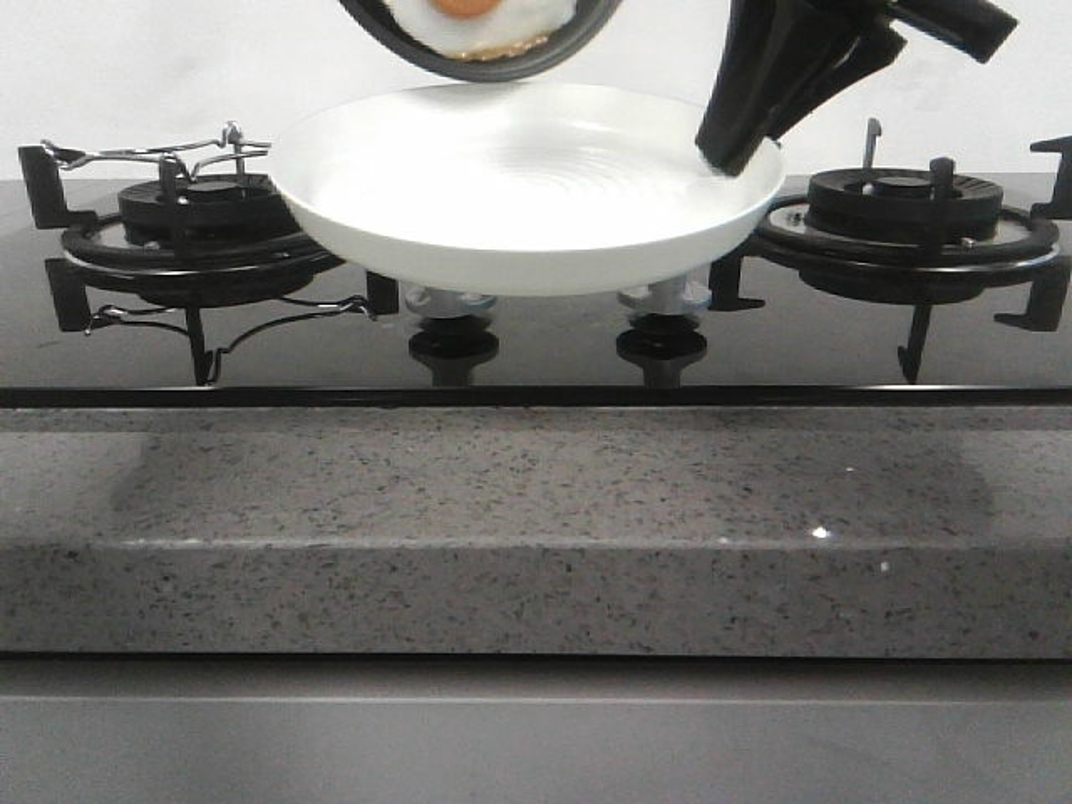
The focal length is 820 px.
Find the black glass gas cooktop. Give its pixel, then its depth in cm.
(801, 352), 48.4 cm
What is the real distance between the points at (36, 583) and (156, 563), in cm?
3.7
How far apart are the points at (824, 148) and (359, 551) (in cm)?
68.9
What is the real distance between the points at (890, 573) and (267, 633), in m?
0.181
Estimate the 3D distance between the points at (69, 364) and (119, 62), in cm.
31.5
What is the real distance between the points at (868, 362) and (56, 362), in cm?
84.9
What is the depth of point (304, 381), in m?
0.868
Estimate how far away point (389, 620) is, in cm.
24.1
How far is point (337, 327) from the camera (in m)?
0.845
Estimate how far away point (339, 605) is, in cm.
23.9
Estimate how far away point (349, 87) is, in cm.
76.0
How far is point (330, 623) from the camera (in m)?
0.242
